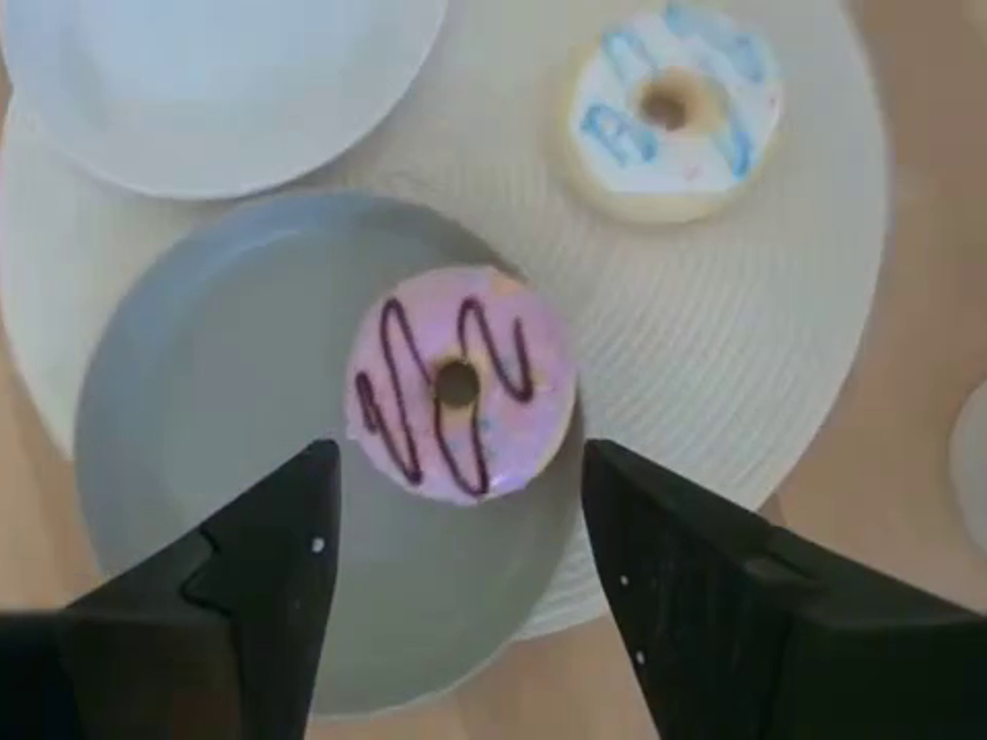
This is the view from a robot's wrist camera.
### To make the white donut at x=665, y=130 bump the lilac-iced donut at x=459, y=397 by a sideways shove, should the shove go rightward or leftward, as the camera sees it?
Leftward.

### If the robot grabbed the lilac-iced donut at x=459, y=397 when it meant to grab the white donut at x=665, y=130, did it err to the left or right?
Left.

